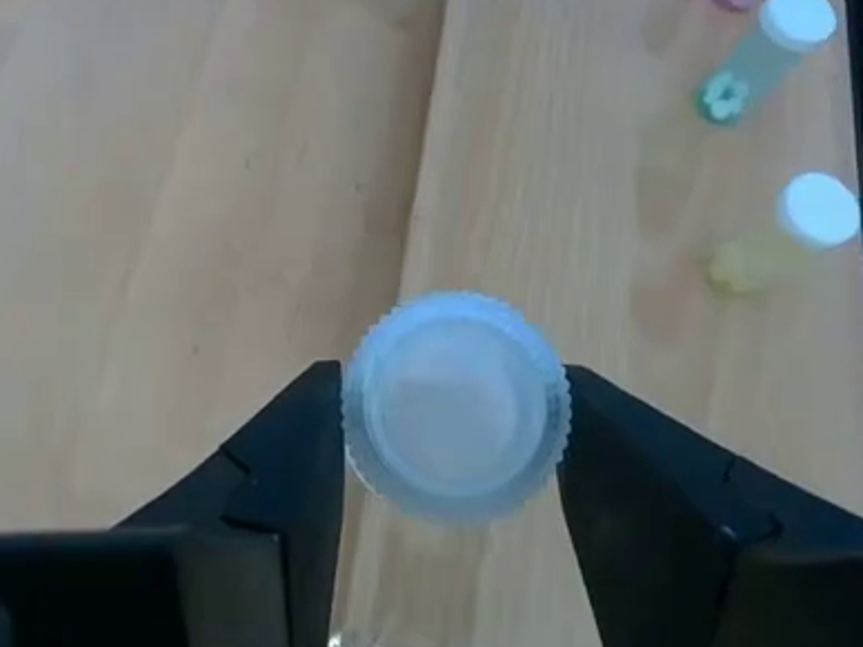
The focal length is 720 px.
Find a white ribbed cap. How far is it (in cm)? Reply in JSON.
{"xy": [454, 405], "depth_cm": 9.8}
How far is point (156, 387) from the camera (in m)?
0.304
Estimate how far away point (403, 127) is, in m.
0.359
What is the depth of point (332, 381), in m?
0.099
